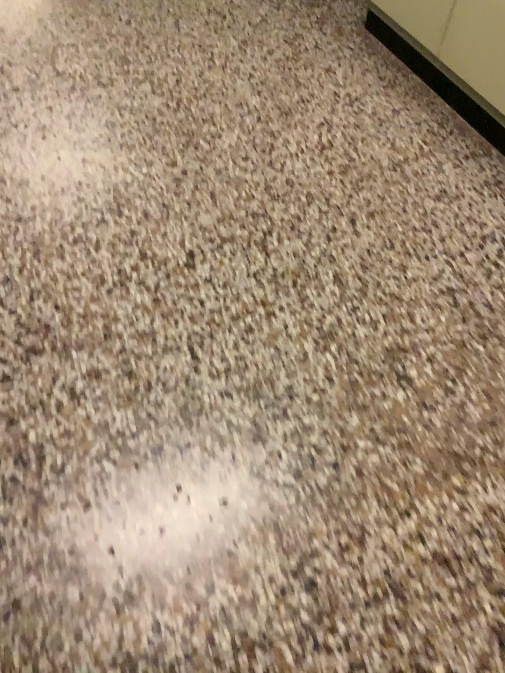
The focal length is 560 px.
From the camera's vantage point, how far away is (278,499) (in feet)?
4.04

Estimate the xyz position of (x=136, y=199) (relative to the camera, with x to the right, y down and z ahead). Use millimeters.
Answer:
(-376, -426, 1845)

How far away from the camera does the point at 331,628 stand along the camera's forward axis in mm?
1074

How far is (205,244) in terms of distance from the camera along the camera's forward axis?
1729 mm

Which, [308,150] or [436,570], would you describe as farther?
[308,150]

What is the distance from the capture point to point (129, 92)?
2.27 meters

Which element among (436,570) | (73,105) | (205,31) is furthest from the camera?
(205,31)

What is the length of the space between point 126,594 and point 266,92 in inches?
77.5

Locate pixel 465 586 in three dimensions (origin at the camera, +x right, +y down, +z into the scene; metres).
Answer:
(0.44, 0.52, 1.15)

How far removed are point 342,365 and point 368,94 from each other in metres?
1.43

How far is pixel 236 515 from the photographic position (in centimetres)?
120

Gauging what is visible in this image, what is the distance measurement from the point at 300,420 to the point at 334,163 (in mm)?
1086

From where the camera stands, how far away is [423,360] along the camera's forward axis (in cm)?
150

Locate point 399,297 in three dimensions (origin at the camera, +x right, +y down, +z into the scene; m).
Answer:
(0.43, -0.09, 1.64)

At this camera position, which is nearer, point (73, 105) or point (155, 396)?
point (155, 396)

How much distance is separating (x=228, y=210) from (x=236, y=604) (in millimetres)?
1189

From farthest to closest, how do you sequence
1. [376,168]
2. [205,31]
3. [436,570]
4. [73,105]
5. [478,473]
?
[205,31] → [73,105] → [376,168] → [478,473] → [436,570]

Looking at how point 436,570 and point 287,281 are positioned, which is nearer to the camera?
point 436,570

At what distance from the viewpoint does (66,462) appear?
1.26 m

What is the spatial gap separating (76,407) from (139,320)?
0.98 feet

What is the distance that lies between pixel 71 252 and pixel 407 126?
141 cm

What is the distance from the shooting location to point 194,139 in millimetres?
2088

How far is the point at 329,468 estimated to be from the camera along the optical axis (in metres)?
1.29
